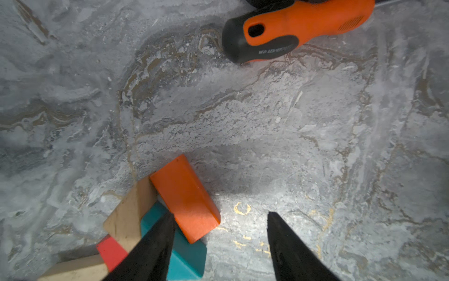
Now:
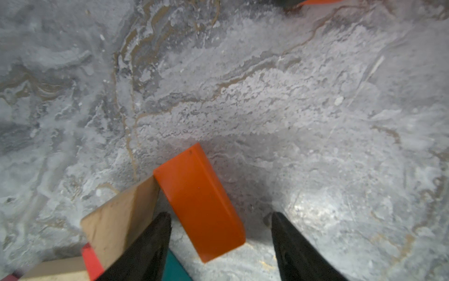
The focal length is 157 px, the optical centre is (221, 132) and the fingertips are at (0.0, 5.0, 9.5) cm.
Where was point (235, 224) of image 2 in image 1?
[214, 213]
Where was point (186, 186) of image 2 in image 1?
[176, 185]
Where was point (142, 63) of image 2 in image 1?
[141, 97]
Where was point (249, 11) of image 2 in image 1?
[216, 62]
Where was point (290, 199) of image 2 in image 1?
[252, 190]
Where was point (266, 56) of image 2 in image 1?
[228, 92]
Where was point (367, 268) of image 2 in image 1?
[308, 236]
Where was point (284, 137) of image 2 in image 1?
[244, 146]
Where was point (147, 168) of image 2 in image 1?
[144, 175]
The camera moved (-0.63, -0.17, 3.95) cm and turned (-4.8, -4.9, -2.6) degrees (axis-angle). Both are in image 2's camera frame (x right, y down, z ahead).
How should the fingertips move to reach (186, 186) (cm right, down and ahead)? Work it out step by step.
Same point in image 1: (176, 185)
Lens distortion: small
With the camera's turn undone = (176, 185) rotated by (4.8, 4.9, 2.6) degrees = (189, 168)
Parallax in y = 168 - 186 = -18 px
Pixels from centre = 168 - 132 = 36 px
Depth = (focal length * move down - pixels from centre * move ahead) / parallax = (157 * (-0.17) - 36 * 3.95) / (-18) = (-26.69 - 142.2) / (-18) = -168.89 / (-18) = 9.4 cm
Right of the camera: about -2.1 cm
Down from the camera: about 3.0 cm
From the fingertips = (right, down, depth) - fingertips = (-2.1, 3.0, 9.4) - (0.0, 5.0, 9.5) = (-2.1, -2.0, -0.1) cm
Between the fingers? no
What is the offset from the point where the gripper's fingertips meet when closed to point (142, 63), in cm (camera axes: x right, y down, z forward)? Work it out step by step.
Same point in image 1: (141, 97)
Lens distortion: small
With the camera's turn undone = (141, 97) rotated by (4.8, 4.9, 2.6) degrees = (158, 81)
Parallax in y = 81 - 63 = 18 px
Pixels from centre = 81 - 132 = -51 px
Depth = (focal length * move down - pixels from centre * move ahead) / parallax = (157 * (-0.17) - (-51) * 3.95) / 18 = (-26.69 - (-201.45)) / 18 = 174.76 / 18 = 9.7 cm
Right of the camera: about -4.8 cm
Down from the camera: about -4.0 cm
From the fingertips = (right, down, depth) - fingertips = (-4.8, -4.0, 9.7) - (0.0, 5.0, 9.5) = (-4.8, -9.0, 0.2) cm
Between the fingers? no
